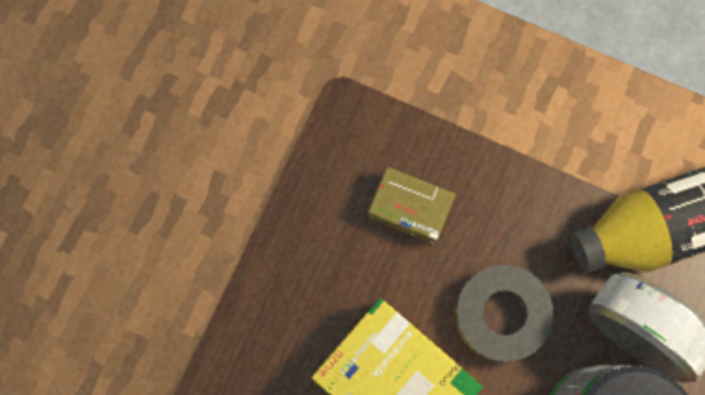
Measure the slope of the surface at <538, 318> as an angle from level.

0 degrees

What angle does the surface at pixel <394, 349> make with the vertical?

90 degrees

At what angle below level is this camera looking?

79 degrees

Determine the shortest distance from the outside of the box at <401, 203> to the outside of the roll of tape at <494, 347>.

3.6 centimetres

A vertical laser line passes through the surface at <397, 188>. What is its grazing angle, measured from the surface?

90 degrees

